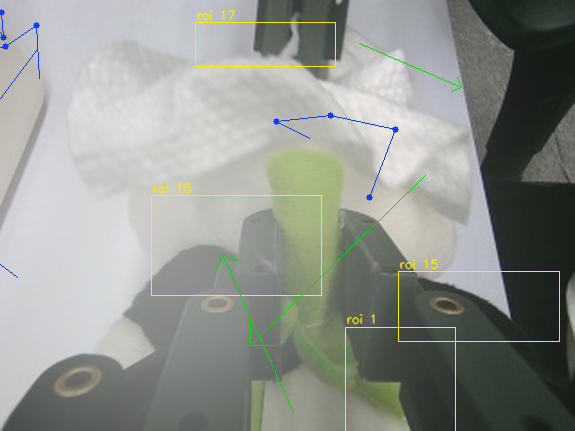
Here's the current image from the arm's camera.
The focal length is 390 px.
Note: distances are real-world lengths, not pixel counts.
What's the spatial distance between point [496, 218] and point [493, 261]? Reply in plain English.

Around 17.5 cm, point to point.

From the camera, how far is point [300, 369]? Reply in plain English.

Estimated at 9.4 cm.

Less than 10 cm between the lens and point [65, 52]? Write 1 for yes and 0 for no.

0

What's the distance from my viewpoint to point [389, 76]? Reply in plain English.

Maybe 13.5 cm.

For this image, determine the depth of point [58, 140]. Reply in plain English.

Somewhere near 26.4 cm.

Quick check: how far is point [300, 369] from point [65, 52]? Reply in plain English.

It comes to 31.1 cm.

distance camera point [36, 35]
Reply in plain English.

Somewhere near 30.1 cm.

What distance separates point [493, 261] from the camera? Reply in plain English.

Point [493, 261] sits about 22.6 cm away.

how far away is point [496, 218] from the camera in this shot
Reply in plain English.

Roughly 37.9 cm.

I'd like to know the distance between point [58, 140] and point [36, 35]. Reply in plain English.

approx 10.7 cm

